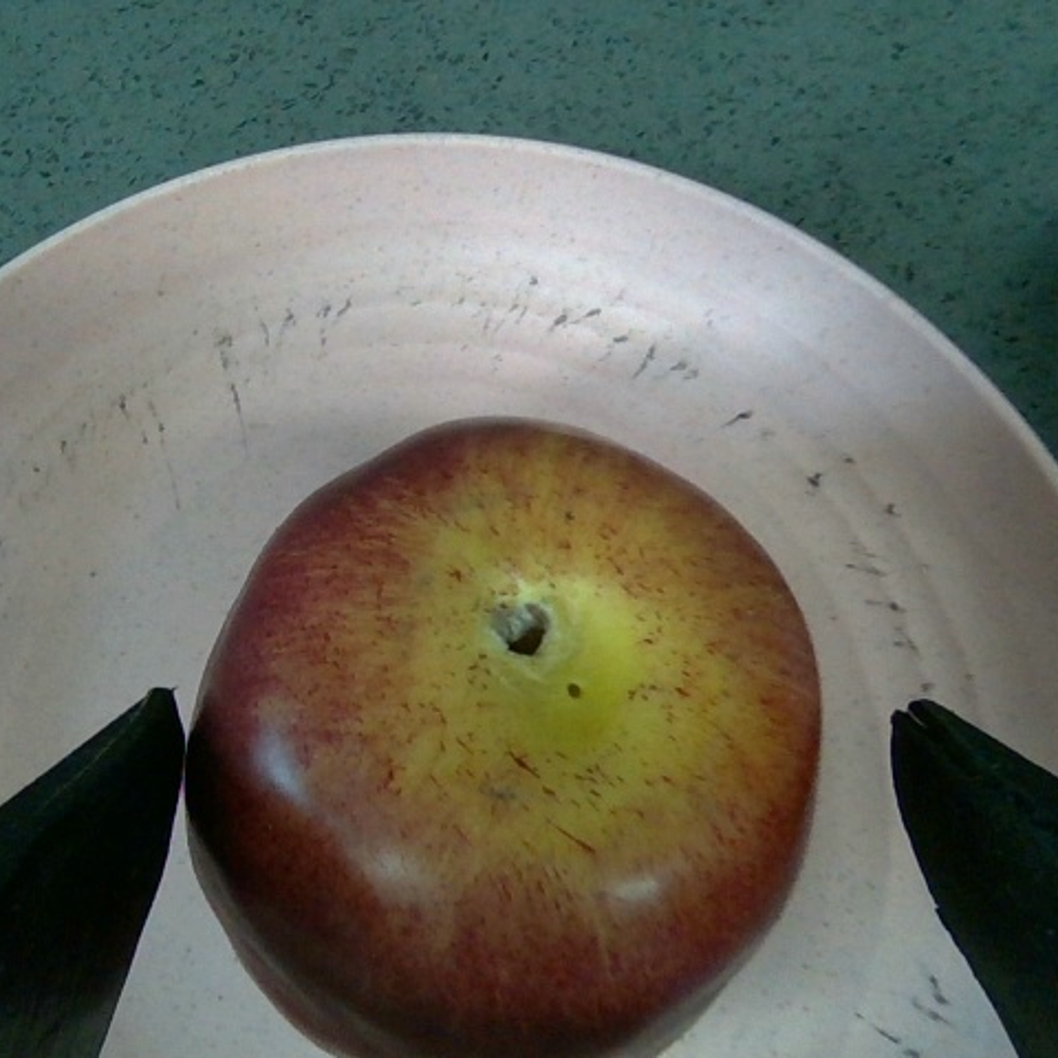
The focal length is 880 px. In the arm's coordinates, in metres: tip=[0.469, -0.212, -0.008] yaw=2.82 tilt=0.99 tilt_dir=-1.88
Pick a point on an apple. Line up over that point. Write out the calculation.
Apple: at (503, 743)
Spot straight below the gripper: (527, 727)
Offset right in the image ≈ -0.004 m
Offset up in the image ≈ -0.007 m
Image right, in the arm's axes = (cos(yaw), sin(yaw)) = (cos(2.82), sin(2.82)) = (-0.949, 0.316)
Image up, in the arm's axes = (-sin(yaw), cos(yaw)) = (-0.316, -0.949)
Move = offset right × image right + offset up × image up = -0.004 × (-0.949, 0.316) + (-0.007) × (-0.316, -0.949) = (0.006, 0.005) m
Target = tip + move = (0.469, -0.212) + (0.006, 0.005) = (0.475, -0.207) m
Distance to move = √(0.006² + 0.005²) = 0.008 m
Already lined up (within 0.02 m)? 0.008 < 0.02, so yes
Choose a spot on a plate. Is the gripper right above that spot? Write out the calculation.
Plate: at (18, 534)
Spot straight below the gripper: (527, 727)
Offset right in the image ≈ -0.091 m
Offset up in the image ≈ 0.049 m
Image right, in the arm's axes = (cos(yaw), sin(yaw)) = (cos(2.82), sin(2.82)) = (-0.949, 0.316)
Image up, in the arm's axes = (-sin(yaw), cos(yaw)) = (-0.316, -0.949)
Move = offset right × image right + offset up × image up = -0.091 × (-0.949, 0.316) + 0.049 × (-0.316, -0.949) = (0.071, -0.075) m
Target = tip + move = (0.469, -0.212) + (0.071, -0.075) = (0.540, -0.287) m
Distance to move = √(0.071² + (-0.075)²) = 0.103 m
Lined up (within 0.02 m)? 0.103 ≥ 0.02, so no
